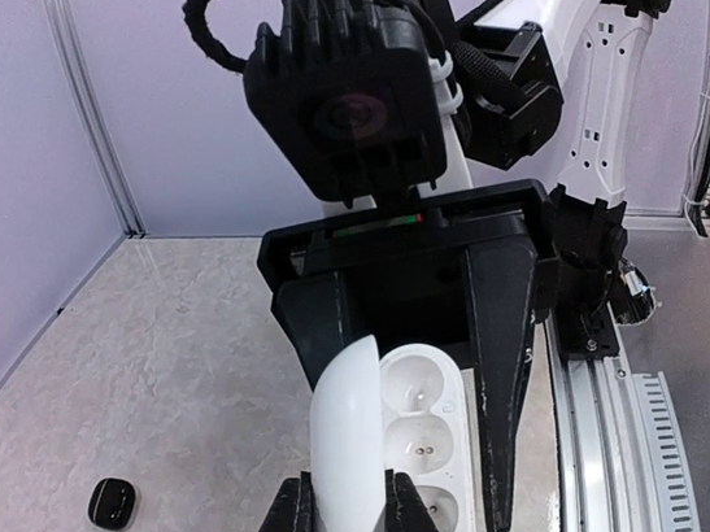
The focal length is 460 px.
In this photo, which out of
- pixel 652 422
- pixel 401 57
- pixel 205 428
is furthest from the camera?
pixel 205 428

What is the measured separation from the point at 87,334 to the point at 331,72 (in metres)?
0.636

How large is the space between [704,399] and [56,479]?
27.36 inches

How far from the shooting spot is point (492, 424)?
108 millimetres

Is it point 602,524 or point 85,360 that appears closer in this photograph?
point 602,524

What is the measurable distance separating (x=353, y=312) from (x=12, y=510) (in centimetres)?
49.6

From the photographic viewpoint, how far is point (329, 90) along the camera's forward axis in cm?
10.0

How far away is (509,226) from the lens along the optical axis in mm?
139

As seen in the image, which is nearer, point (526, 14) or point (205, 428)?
point (526, 14)

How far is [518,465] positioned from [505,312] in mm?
309

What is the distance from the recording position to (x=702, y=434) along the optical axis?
13.31 inches

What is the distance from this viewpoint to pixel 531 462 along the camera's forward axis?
14.27 inches

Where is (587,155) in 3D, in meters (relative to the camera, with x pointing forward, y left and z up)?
(0.389, -0.220, 0.105)

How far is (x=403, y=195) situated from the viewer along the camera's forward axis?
0.150 m

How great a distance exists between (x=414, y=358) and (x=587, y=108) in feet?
1.230

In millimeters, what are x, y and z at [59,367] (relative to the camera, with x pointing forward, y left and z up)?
(530, 406, -141)

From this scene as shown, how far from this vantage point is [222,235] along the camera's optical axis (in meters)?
0.845

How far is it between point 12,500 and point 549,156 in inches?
32.71

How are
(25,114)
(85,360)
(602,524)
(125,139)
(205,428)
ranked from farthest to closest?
(125,139) > (25,114) > (85,360) > (205,428) > (602,524)

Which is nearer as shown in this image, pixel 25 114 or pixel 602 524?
pixel 602 524

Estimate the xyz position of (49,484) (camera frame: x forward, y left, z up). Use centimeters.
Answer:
(38.2, 32.9, -23.9)

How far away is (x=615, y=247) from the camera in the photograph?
0.411 metres

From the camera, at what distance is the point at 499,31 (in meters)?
0.233
